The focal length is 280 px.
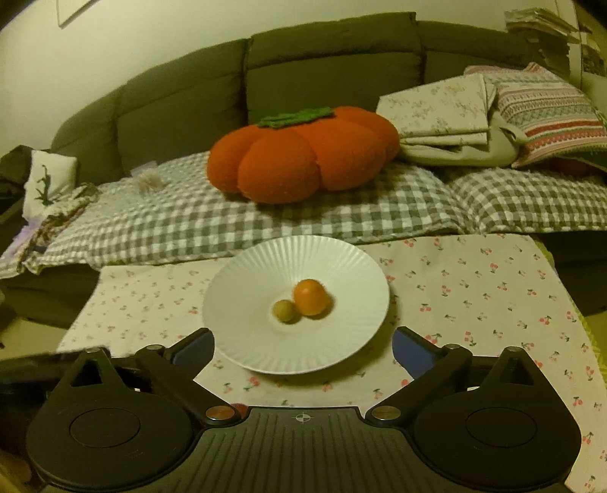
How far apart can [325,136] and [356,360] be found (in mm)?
324

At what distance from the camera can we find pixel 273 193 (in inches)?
16.41

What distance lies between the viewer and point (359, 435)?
0.050 m

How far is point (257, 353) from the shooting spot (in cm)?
27.4

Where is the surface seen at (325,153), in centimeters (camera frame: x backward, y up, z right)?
(-40.0, 16.1, 3.1)

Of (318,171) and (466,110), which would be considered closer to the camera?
(318,171)

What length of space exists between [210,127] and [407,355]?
3.178 ft

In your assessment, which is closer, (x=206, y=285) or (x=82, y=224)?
(x=206, y=285)

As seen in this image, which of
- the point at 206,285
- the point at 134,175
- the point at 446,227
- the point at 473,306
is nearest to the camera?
the point at 473,306

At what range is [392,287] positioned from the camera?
356mm

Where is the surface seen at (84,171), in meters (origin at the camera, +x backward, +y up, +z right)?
(-0.930, 0.404, -0.984)

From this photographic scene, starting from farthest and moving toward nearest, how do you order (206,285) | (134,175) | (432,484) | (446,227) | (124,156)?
(124,156) → (134,175) → (206,285) → (446,227) → (432,484)

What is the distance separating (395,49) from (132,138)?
3.337 ft

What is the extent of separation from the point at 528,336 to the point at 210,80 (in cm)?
109.2

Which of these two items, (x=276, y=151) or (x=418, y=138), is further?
(x=418, y=138)

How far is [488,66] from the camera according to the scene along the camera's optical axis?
0.522 meters

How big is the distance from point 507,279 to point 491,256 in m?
0.046

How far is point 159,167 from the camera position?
2.786 feet

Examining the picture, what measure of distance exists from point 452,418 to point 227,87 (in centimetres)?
103.2

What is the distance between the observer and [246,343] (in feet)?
0.948

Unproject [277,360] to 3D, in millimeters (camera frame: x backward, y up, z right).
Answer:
(-263, -95, -26)

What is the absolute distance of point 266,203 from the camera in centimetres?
47.0

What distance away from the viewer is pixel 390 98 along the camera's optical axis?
2.145 feet
